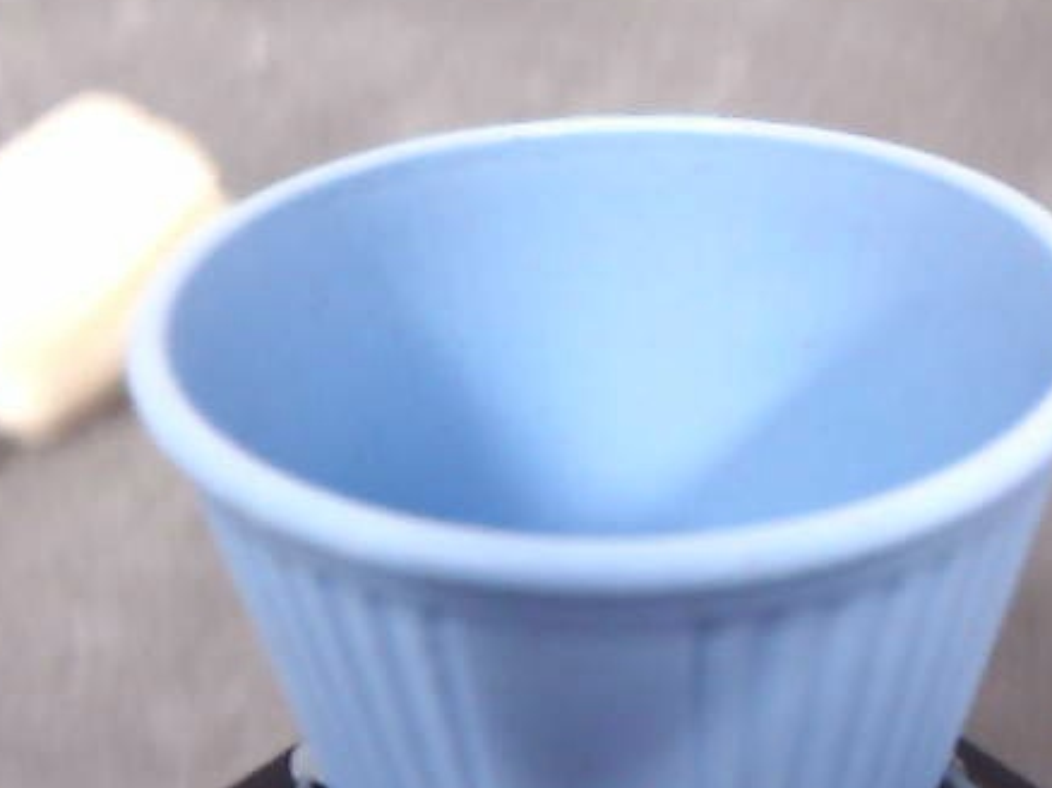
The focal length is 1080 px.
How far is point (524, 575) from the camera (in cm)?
6.0
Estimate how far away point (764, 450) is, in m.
0.127
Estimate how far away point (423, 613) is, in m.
0.063
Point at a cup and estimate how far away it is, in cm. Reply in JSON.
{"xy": [620, 450], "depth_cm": 13.1}
